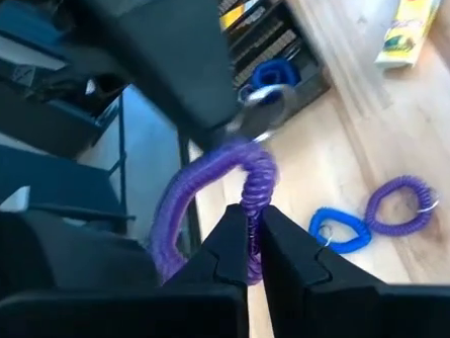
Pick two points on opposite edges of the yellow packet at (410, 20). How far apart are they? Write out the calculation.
True size: about 2.9 cm
Opposite edges: (396, 14), (428, 28)
Size in the image = sqrt((428 - 396)^2 + (28 - 14)^2) = 35 px
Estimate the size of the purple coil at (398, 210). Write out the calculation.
True size: about 4.9 cm
Opposite edges: (393, 234), (407, 176)
Size in the image = sqrt((407 - 393)^2 + (234 - 176)^2) = 60 px
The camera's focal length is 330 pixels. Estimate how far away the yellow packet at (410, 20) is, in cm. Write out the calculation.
Distance from the camera = focal length * true size / size in the image = 330 * 2.9 / 35 = 27.3 cm
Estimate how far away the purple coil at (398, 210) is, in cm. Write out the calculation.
Distance from the camera = focal length * true size / size in the image = 330 * 4.9 / 60 = 27.0 cm
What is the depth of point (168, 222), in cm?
11.8
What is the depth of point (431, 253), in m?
0.249
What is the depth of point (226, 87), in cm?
8.9
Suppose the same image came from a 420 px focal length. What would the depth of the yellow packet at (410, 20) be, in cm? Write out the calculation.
Distance from the camera = focal length * true size / size in the image = 420 * 2.9 / 35 = 34.8 cm
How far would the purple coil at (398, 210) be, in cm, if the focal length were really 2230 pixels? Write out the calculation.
Distance from the camera = focal length * true size / size in the image = 2230 * 4.9 / 60 = 182.1 cm
